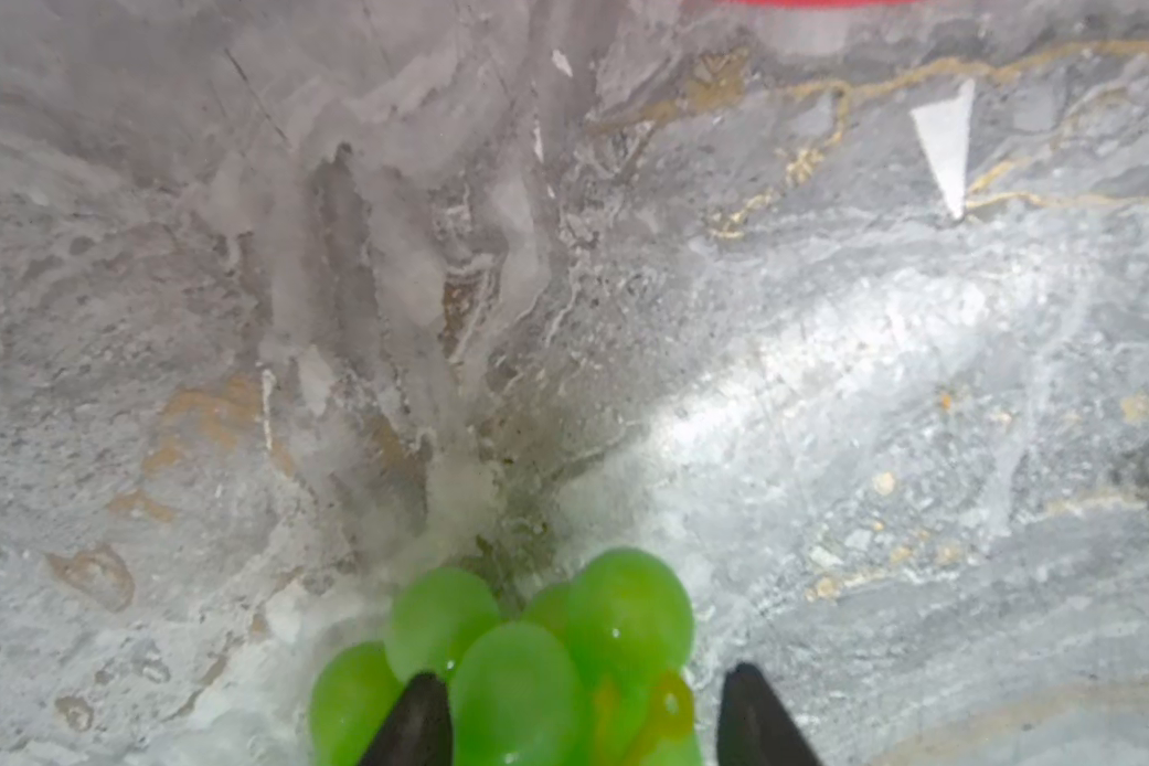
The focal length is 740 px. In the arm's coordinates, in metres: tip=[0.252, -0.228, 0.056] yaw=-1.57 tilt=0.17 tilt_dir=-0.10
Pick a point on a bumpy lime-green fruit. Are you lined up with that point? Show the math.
Bumpy lime-green fruit: pixel (334, 724)
Spot straight below the gripper: (582, 504)
Offset right in the picture: about -0.043 m
Offset up in the picture: about -0.030 m
Picture right, in the arm's axes = (cos(yaw), sin(yaw)) = (cos(-1.57), sin(-1.57)) = (0.001, -1.000)
Picture up, in the arm's axes = (-sin(yaw), cos(yaw)) = (1.000, 0.001)
Move = offset right * picture right + offset up * picture up = -0.043 * (0.001, -1.000) + (-0.030) * (1.000, 0.001) = (-0.030, 0.043) m
New position = tip + move = (0.252, -0.228) + (-0.030, 0.043) = (0.222, -0.185) m
Length of the move = sqrt((-0.030)^2 + 0.043^2) = 0.052 m
Lined up (within 0.02 m)? 0.052 >= 0.02, so no
